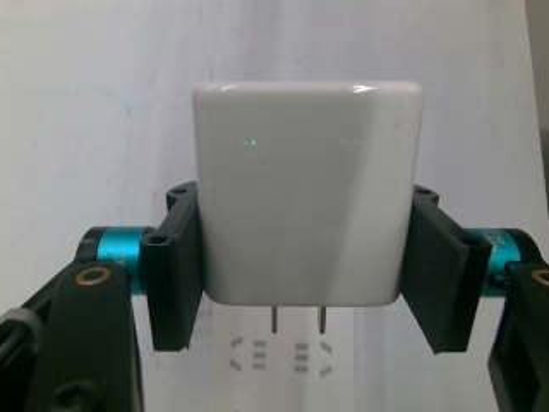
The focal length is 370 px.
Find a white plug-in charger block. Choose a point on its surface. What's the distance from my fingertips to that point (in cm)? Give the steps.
Where the fingertips would meet: at (296, 230), depth ≈ 11.4 cm
White plug-in charger block: at (307, 145), depth ≈ 8.1 cm
Forward = object depth - fingertip depth = 8.1 - 11.4 = -3.3 cm
Right of the fingertips ≈ 0.0 cm
Down from the fingertips ≈ -2.1 cm
Straight-line distance = √(forward² + right² + down²) = √((-3.3)² + 0.0² + (-2.1)²) = 3.9 cm
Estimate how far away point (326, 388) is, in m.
0.22
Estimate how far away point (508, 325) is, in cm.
7.1
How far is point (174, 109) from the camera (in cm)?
29.2
